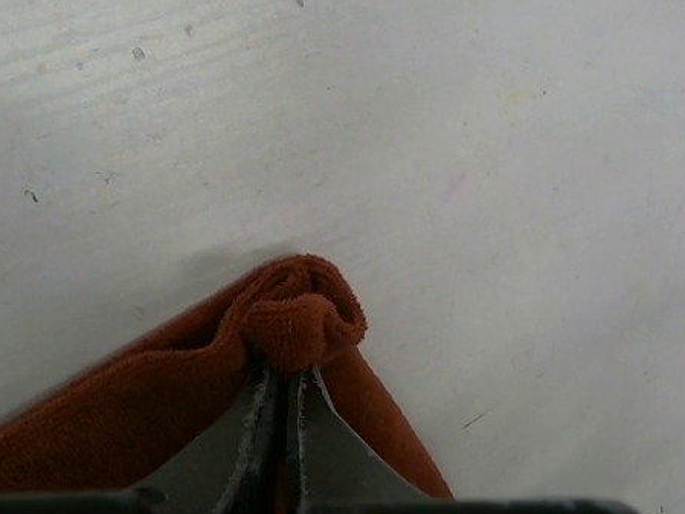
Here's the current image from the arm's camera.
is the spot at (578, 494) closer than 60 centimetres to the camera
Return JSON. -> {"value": true}
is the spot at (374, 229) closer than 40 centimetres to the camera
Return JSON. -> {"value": true}
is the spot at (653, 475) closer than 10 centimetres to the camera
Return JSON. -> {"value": false}
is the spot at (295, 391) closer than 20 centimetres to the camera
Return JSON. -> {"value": true}
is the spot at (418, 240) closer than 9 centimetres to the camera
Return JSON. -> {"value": false}
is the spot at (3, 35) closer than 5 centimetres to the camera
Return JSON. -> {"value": false}
